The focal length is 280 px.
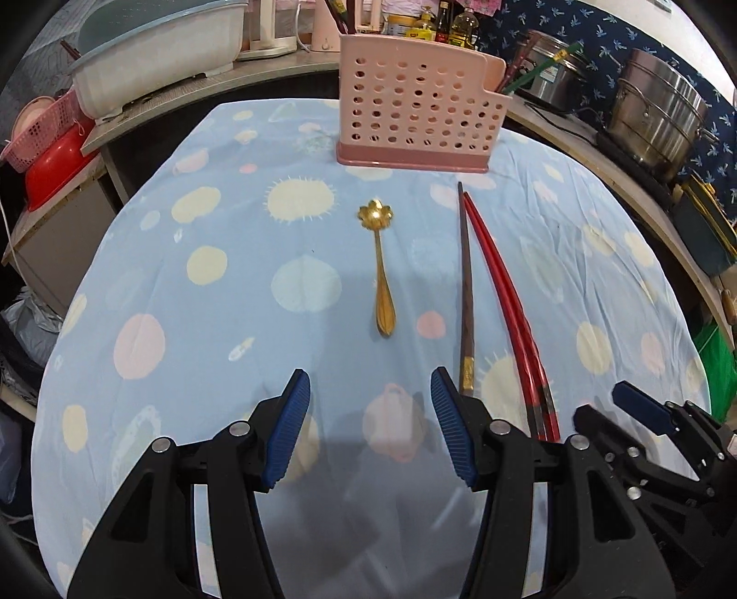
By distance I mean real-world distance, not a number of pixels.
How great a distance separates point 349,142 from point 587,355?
299 mm

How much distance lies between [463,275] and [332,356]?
0.112m

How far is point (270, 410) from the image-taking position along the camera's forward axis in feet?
0.283

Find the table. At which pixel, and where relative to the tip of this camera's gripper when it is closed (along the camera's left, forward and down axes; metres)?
(184, 276), offset (0.137, 0.048, -0.051)

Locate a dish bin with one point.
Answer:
(153, 60)

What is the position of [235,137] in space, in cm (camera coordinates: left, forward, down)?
(17.9, 30.4, -21.7)

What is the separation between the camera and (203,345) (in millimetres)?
152

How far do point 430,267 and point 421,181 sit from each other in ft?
0.387

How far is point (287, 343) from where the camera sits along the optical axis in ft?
0.530

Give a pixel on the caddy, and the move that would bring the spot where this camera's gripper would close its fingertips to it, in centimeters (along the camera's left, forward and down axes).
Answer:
(414,111), offset (-4.5, 10.3, -22.0)

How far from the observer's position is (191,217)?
214 millimetres

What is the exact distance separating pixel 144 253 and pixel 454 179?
31.4cm

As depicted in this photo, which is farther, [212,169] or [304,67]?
[304,67]

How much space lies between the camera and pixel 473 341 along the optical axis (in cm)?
17.0

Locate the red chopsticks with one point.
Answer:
(506, 300)

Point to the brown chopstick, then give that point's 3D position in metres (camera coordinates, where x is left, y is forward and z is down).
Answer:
(465,285), at (-0.069, 0.195, -0.010)

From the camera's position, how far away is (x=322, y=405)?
0.142 m

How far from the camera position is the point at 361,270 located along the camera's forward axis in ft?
0.651

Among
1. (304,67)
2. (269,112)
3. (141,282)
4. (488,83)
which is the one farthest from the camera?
(304,67)

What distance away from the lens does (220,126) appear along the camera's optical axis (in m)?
0.324

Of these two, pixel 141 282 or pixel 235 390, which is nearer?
pixel 235 390

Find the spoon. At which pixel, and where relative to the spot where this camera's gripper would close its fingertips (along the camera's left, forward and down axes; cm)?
(381, 271), offset (-0.9, 6.8, -5.4)

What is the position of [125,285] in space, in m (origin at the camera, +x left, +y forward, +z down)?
(0.197, 0.166, -0.011)
